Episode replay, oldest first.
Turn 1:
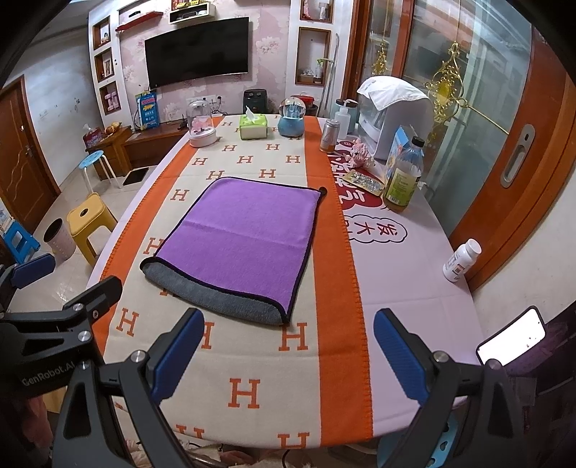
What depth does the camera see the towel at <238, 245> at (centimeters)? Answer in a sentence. The camera is 41.9 centimetres from the towel at <238, 245>.
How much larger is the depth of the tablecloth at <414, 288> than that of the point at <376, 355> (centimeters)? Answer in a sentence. I'd say 8.1 centimetres.
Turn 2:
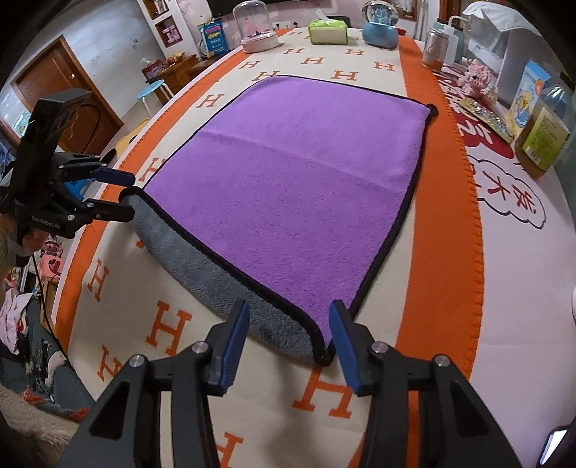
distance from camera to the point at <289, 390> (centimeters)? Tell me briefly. Maybe 13.7 centimetres.
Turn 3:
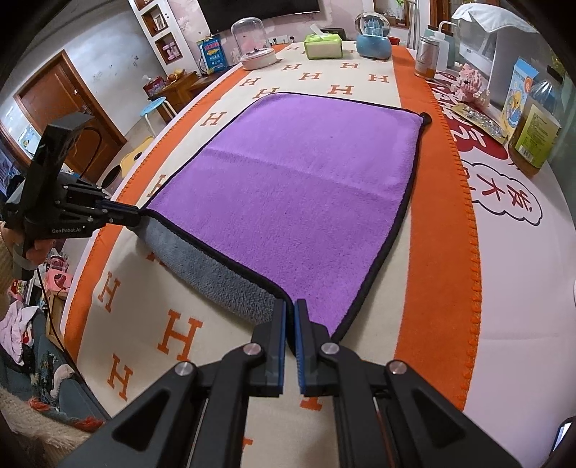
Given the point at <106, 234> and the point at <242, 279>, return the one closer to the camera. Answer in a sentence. Pretty sure it's the point at <242, 279>.
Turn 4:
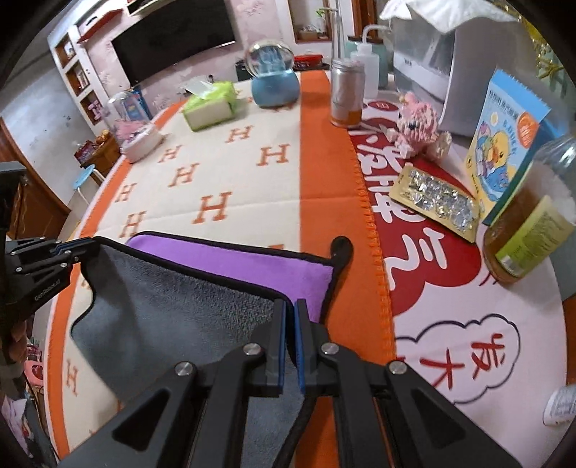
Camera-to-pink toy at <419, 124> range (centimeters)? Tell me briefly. 21.2 centimetres from the camera.
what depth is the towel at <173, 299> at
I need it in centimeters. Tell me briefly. 17.5 centimetres or so.
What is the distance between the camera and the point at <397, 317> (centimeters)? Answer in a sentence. It's roughly 16.3 centimetres from the lens.
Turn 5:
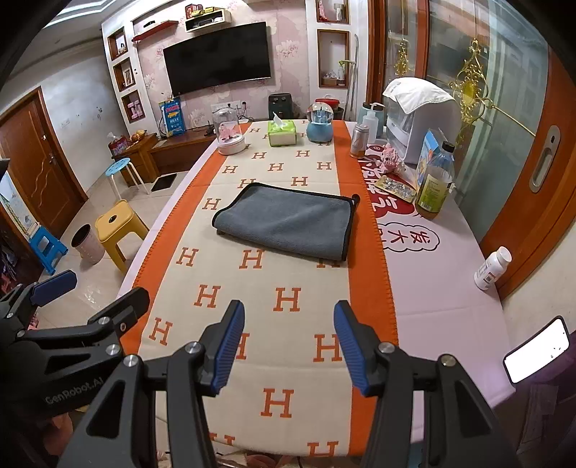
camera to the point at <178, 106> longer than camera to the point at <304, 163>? yes
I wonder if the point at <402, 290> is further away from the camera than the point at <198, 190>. no
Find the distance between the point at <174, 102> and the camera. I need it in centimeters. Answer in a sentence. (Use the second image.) It's roughly 35.6 centimetres from the lens.
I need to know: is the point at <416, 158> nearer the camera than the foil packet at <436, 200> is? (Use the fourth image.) no
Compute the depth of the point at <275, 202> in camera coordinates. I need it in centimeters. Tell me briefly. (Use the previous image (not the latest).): Close to 24.4 centimetres.
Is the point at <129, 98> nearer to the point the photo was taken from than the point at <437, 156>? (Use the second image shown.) no
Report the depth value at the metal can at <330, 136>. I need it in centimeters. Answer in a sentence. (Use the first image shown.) It's about 63.9 centimetres away.
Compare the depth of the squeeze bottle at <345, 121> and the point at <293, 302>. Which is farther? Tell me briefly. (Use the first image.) The squeeze bottle at <345, 121>.
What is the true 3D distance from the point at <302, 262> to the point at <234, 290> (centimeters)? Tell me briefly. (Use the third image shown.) Roughly 6.1 centimetres.
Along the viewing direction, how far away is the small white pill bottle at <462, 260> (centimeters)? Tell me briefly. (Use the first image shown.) About 34.6 centimetres.
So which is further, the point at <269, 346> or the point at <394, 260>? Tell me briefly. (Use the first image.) the point at <394, 260>
